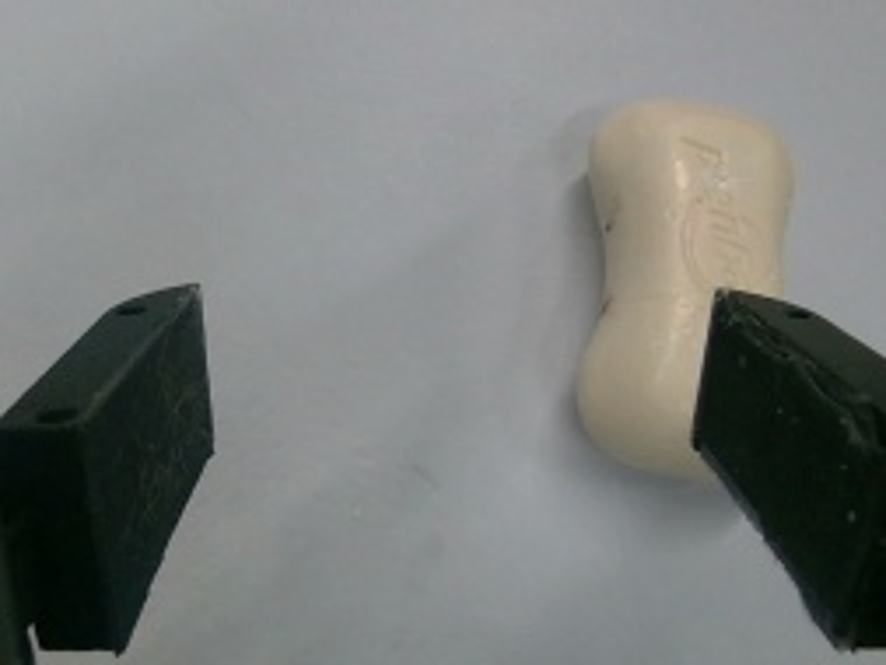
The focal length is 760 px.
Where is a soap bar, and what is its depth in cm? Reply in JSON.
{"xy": [691, 169], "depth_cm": 17.1}
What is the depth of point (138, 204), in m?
0.186
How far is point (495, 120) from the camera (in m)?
0.207
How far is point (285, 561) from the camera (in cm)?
16.3
